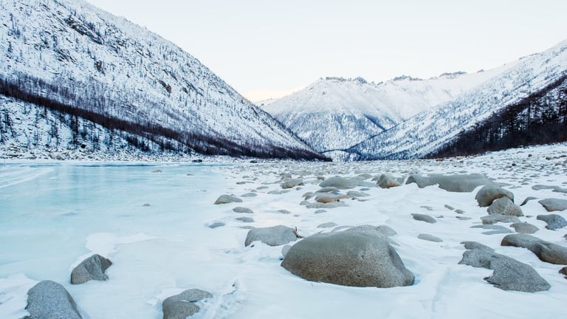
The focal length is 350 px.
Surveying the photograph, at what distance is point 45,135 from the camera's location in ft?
163

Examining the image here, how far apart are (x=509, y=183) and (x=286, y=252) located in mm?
9993

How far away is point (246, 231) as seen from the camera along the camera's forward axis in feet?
21.3

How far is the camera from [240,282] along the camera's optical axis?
155 inches

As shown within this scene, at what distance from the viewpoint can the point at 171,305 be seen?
3230mm

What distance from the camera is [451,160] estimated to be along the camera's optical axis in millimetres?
39062

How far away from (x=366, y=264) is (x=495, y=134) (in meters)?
79.8

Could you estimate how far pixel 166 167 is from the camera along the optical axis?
35.2 meters

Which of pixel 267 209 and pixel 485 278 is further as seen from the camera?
pixel 267 209

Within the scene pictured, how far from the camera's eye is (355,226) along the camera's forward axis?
6230mm

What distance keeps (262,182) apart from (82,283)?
41.4ft

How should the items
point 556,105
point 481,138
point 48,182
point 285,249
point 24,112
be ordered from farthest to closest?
point 481,138 > point 556,105 > point 24,112 > point 48,182 > point 285,249

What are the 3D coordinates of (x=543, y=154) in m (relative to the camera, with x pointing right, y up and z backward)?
(18.87, 0.35, -25.34)

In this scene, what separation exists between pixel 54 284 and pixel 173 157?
2419 inches

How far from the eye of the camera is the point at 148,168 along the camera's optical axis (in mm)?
32250

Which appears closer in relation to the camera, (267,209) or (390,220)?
(390,220)

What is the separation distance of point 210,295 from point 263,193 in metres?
8.72

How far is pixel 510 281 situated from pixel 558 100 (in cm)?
8207

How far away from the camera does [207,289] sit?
3740mm

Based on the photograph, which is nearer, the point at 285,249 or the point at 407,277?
the point at 407,277

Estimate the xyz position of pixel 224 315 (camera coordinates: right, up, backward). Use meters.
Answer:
(-0.53, -1.41, -3.15)

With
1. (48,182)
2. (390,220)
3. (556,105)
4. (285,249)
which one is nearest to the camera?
(285,249)

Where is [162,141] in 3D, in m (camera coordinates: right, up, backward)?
(-26.38, 3.93, -75.94)
